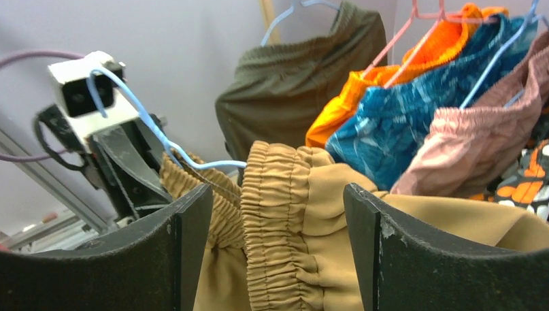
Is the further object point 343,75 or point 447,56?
point 343,75

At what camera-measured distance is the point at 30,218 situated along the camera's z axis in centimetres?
99.0

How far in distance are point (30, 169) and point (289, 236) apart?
746 millimetres

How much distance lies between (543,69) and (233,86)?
45.1 cm

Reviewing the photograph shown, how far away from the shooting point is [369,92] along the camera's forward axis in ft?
1.263

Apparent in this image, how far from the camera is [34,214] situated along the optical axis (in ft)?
3.235

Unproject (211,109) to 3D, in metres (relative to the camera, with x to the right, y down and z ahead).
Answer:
(-0.176, -0.127, 0.827)

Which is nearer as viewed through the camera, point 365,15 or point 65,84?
point 65,84

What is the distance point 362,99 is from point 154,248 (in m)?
0.360

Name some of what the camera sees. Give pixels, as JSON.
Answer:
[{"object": "gathered band", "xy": [279, 222]}]

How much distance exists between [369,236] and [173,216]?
0.226 ft

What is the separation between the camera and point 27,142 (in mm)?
665

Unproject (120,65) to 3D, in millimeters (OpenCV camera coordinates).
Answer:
(-143, -83, 275)

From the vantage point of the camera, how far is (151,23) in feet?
2.134

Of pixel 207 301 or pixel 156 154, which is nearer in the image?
pixel 207 301

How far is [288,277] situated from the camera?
17.1cm

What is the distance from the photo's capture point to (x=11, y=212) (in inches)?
37.46

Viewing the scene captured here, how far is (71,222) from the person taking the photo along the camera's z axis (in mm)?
937
